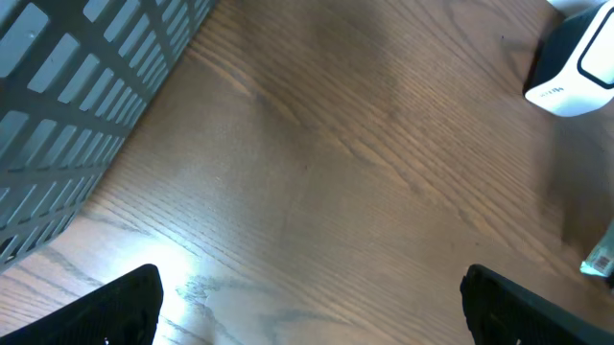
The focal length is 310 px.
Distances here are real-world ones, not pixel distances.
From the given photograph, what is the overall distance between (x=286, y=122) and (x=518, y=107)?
33.6cm

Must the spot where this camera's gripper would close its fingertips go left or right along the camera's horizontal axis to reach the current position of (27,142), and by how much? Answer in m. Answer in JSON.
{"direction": "left", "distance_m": 0.134}

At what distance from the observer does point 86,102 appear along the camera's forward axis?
181 mm

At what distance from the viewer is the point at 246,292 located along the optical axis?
35.1 cm

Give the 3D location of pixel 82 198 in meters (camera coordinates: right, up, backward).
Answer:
(-0.212, -0.024, -0.289)

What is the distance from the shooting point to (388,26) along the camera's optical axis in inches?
15.47

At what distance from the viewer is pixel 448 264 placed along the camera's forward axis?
412 mm

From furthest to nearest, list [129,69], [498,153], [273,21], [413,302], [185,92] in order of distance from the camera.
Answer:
1. [498,153]
2. [413,302]
3. [273,21]
4. [185,92]
5. [129,69]

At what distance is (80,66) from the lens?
154mm

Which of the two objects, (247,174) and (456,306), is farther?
(456,306)

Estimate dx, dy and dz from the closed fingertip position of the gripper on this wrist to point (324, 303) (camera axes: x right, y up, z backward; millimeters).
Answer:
(20, -122, -277)

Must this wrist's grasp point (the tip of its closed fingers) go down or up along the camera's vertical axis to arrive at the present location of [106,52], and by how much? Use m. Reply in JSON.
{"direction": "up", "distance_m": 0.101}

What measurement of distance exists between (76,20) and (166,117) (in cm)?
20.7

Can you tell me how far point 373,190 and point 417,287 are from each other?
141 millimetres

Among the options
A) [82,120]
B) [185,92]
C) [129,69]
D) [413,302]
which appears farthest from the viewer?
[413,302]

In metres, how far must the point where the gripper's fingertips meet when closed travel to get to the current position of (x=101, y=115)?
0.200

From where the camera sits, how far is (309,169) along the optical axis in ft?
1.208

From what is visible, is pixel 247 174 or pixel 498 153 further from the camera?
pixel 498 153

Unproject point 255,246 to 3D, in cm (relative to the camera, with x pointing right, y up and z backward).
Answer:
(-6.1, -8.3, -35.3)

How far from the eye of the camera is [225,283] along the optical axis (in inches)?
13.62

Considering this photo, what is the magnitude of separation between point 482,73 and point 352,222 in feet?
0.902

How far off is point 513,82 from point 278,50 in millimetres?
335

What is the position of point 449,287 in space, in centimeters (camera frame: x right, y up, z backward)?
(18.7, -15.3, -41.2)

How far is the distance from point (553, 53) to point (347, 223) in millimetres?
367

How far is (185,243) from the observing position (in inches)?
13.23

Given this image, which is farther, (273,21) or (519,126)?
(519,126)

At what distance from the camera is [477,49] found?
1.391 feet
